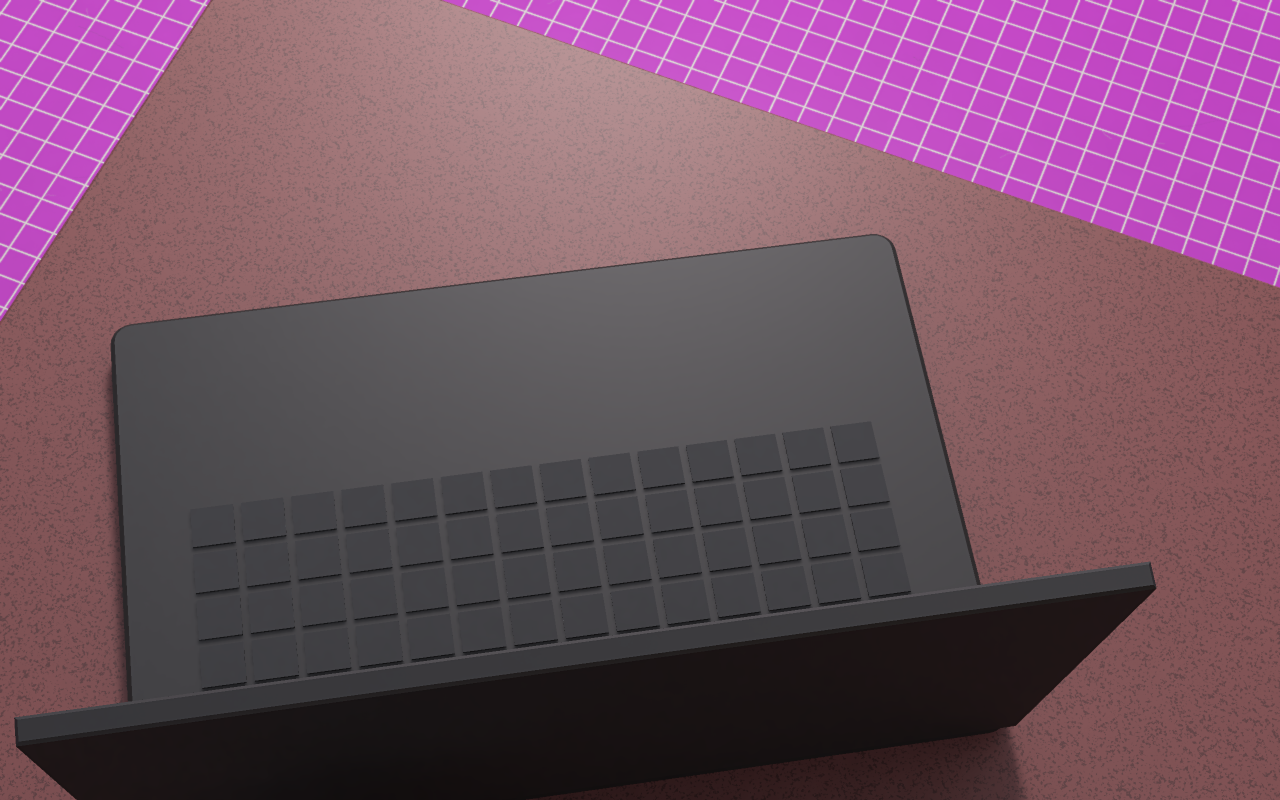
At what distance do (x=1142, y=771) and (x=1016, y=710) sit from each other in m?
0.066

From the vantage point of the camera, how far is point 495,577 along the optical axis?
83.4 centimetres

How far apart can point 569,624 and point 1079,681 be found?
0.191 meters

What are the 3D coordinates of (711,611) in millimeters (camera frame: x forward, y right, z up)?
(830, 27, -78)

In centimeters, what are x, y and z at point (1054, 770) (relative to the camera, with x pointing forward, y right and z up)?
(81.5, 15.1, -13.5)

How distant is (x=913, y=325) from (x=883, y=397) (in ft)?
0.120

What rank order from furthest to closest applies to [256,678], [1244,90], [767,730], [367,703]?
1. [1244,90]
2. [256,678]
3. [767,730]
4. [367,703]

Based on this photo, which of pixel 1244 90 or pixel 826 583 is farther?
pixel 1244 90

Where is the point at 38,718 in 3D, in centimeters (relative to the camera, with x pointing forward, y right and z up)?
(60.3, -16.2, -8.6)

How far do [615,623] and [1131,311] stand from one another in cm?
25.5

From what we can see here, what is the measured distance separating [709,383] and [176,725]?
326mm

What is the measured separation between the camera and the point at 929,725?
0.786m

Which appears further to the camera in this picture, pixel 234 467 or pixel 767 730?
pixel 234 467

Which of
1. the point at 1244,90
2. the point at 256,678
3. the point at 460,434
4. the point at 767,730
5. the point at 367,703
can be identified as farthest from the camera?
the point at 1244,90

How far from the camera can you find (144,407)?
868mm

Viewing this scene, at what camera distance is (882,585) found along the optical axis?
32.89 inches

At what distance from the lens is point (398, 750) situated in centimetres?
68.5

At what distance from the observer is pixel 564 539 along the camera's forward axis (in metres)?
0.842

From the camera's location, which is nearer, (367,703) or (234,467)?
(367,703)

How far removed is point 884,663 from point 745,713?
6.1 cm

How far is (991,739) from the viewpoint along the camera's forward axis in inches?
32.29

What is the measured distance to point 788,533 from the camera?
0.845m

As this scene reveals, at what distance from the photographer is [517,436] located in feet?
2.836
